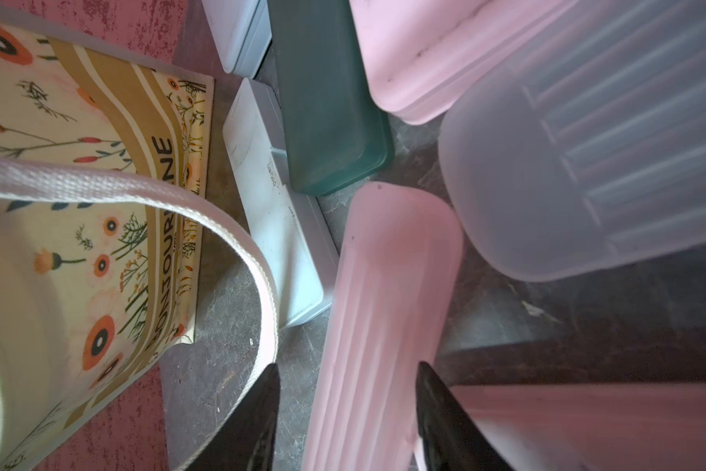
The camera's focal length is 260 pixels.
<question>Estimate the sideways and vertical offset of the pink plastic pencil case at (362, 444) from the gripper's line of sight. Use a full sentence.</question>
<answer>In the wrist camera view, aligning the jaws with the pink plastic pencil case at (362, 444) takes a move of 1 centimeter right and 5 centimeters down.</answer>
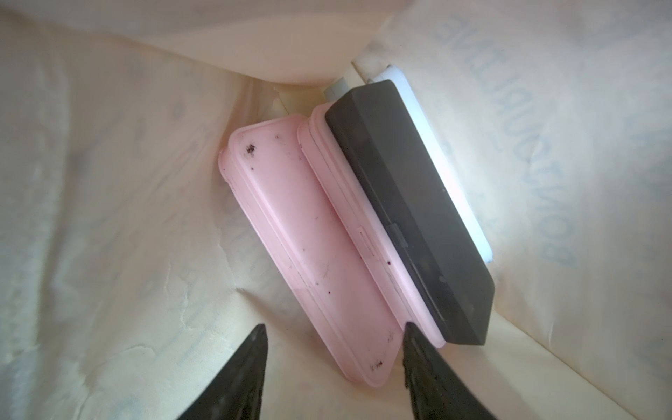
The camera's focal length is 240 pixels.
<question>Estimate the sideways and vertical offset of the pink case at (264, 168) from the gripper's line of sight. Use a full sentence.</question>
<answer>In the wrist camera view, aligning the jaws with the pink case at (264, 168) takes a move of 5 centimeters left and 4 centimeters up.</answer>
